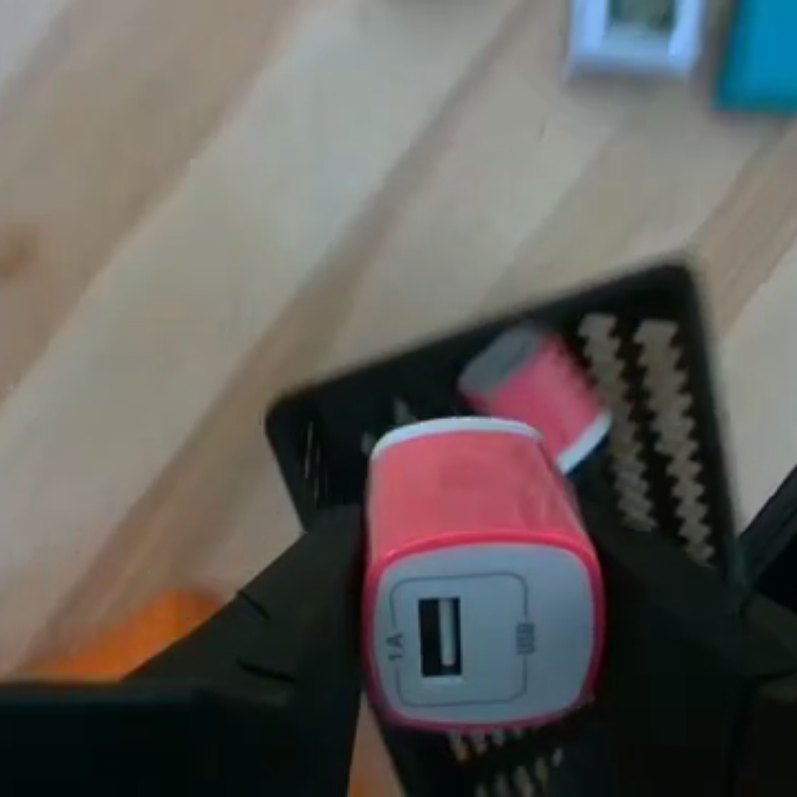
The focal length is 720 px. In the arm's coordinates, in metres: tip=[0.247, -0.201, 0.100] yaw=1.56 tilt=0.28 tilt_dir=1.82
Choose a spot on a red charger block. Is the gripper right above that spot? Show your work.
Red charger block: at (474, 574)
Where the gripper would land: (475, 530)
Offset right in the image: about -0.010 m
Offset up in the image: about 0.007 m (as if seen from straight overhead; perspective puts the point's pixel below the landing spot)
Image right, in the arm's axes = (cos(yaw), sin(yaw)) = (cos(1.56), sin(1.56)) = (0.011, 1.000)
Image up, in the arm's axes = (-sin(yaw), cos(yaw)) = (-1.000, 0.011)
Move = offset right * image right + offset up * image up = -0.010 * (0.011, 1.000) + 0.007 * (-1.000, 0.011) = (-0.007, -0.010) m
Target = tip + move = (0.247, -0.201) + (-0.007, -0.010) = (0.240, -0.211) m
Distance to move = sqrt((-0.007)^2 + (-0.010)^2) = 0.012 m
Lined up (within 0.02 m)? 0.012 < 0.02, so yes
